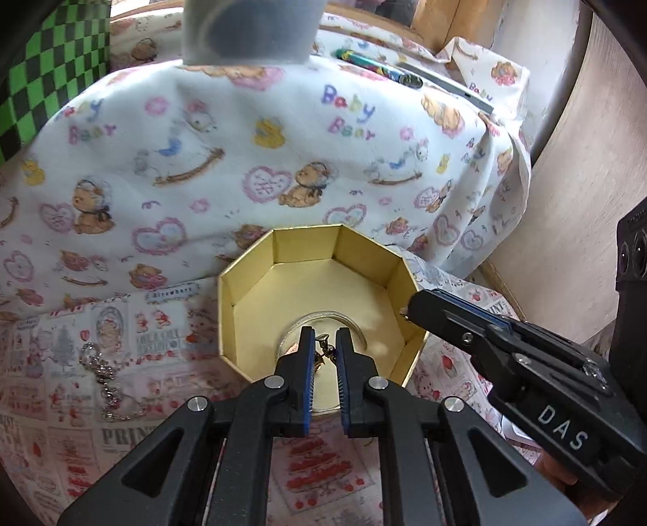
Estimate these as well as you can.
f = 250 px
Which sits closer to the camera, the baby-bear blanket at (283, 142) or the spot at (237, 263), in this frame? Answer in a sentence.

Weighing the baby-bear blanket at (283, 142) against the spot at (237, 263) for camera distance, the nearer is the baby-bear blanket at (283, 142).

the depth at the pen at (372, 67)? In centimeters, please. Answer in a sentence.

Seen from the camera, the pen at (372, 67) lies at a depth of 12.8 cm.

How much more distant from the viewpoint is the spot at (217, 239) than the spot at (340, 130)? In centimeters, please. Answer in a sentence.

Compared with the spot at (340, 130), the spot at (217, 239) is farther from the lens by 3.8 cm.

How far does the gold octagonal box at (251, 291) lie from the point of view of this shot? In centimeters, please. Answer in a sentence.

The camera sees the gold octagonal box at (251, 291) at a depth of 17.5 cm.

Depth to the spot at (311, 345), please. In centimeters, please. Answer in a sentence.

The spot at (311, 345) lies at roughly 10.3 cm from the camera.

